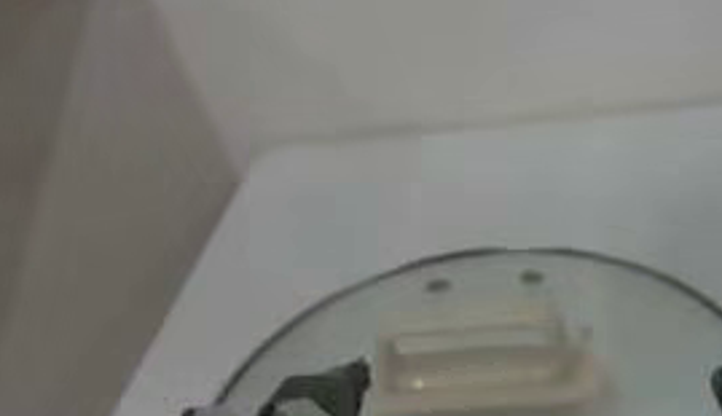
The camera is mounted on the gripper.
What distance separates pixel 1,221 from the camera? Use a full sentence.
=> Seen from the camera, pixel 1,221 lies at a depth of 827mm.
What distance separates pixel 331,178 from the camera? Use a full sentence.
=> Seen from the camera, pixel 331,178 lies at a depth of 669mm.
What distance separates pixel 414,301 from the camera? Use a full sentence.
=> Seen from the camera, pixel 414,301 lies at a depth of 502mm.
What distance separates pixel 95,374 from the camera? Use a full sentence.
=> Seen from the camera, pixel 95,374 lies at a depth of 904mm.
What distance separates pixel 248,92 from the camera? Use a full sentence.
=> Seen from the camera, pixel 248,92 lies at a depth of 721mm.
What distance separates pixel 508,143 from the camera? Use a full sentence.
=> Seen from the camera, pixel 508,143 lies at a depth of 659mm.
